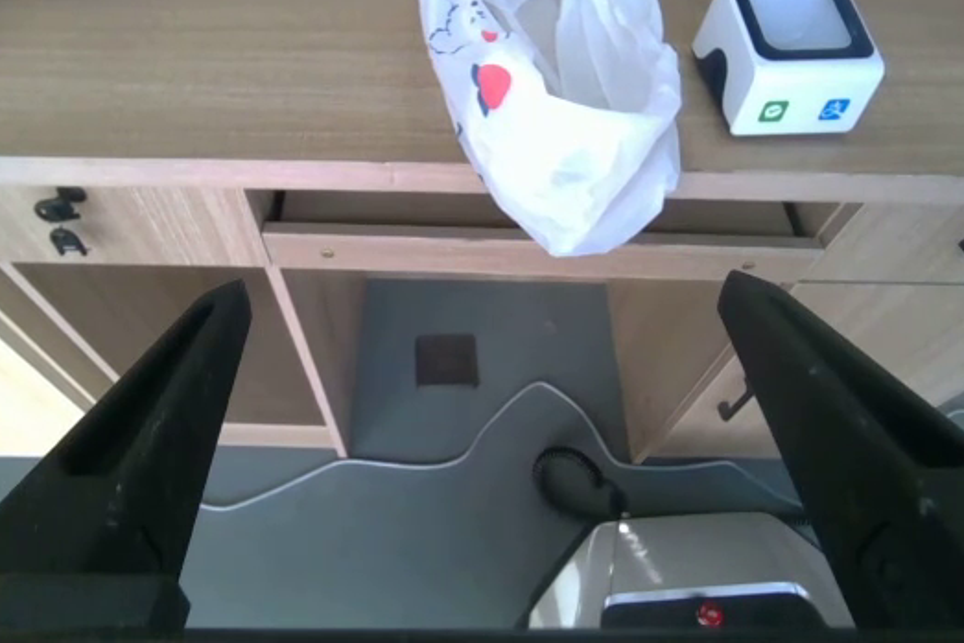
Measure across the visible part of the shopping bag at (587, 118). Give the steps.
Real span ~ 14.3 cm
Endpoints: (450, 118), (677, 118)
Apparent span = 677 - 450 = 227 px
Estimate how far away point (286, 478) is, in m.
1.029
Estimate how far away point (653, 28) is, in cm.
46.2
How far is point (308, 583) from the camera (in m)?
0.938
